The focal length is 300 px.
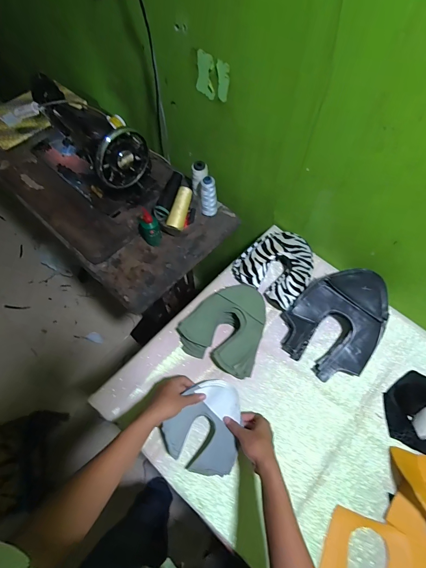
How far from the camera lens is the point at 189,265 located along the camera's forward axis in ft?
2.628

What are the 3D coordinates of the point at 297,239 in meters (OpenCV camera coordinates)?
(0.203, -0.105, 0.728)

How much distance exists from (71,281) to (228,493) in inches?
54.08

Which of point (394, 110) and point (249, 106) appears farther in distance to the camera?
point (249, 106)

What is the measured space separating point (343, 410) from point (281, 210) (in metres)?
0.497

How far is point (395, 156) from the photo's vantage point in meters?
0.491

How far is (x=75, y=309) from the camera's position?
155.4cm

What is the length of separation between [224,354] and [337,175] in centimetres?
41.6

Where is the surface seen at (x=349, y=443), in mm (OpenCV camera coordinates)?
(269, 317, 578)

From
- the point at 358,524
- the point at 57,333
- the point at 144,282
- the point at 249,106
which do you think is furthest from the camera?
the point at 57,333

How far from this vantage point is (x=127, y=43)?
83.1 centimetres

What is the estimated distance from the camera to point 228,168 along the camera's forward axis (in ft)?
2.781

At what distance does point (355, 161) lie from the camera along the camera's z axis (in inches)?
21.45

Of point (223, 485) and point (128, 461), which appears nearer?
point (128, 461)

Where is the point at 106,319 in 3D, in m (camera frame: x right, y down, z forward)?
(-0.522, 0.181, 1.505)

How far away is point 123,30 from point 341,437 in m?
1.084

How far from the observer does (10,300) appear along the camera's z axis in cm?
167.0

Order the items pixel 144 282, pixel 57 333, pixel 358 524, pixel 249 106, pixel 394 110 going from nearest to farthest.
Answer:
pixel 394 110, pixel 358 524, pixel 249 106, pixel 144 282, pixel 57 333

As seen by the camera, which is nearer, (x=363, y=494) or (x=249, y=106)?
(x=363, y=494)

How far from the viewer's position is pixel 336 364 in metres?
0.629

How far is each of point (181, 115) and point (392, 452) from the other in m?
0.925

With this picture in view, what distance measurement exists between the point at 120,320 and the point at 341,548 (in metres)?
1.236

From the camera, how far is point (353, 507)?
1.750 ft
